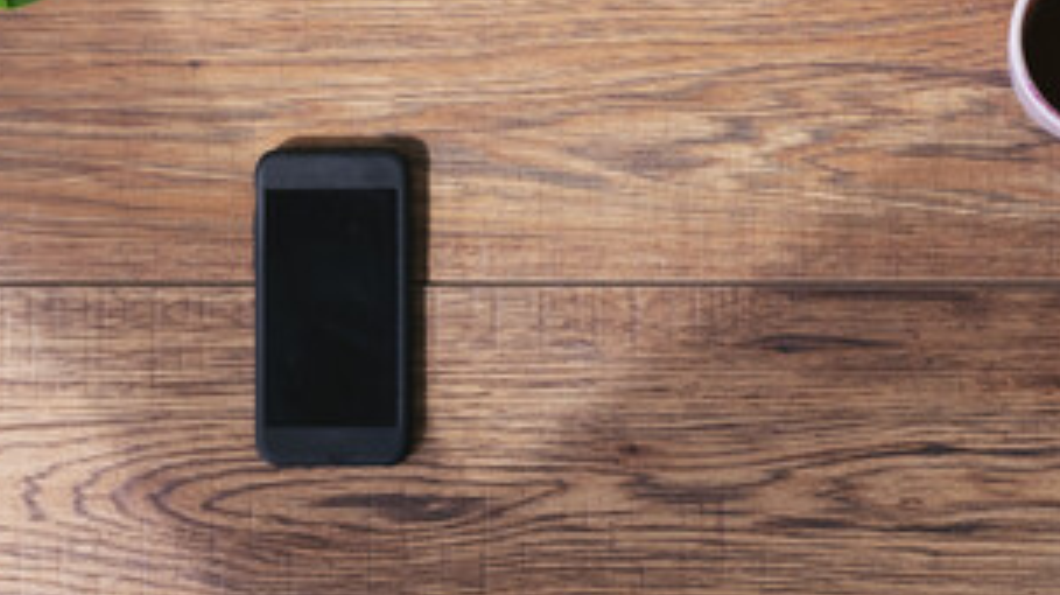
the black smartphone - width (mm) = 65
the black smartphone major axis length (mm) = 138
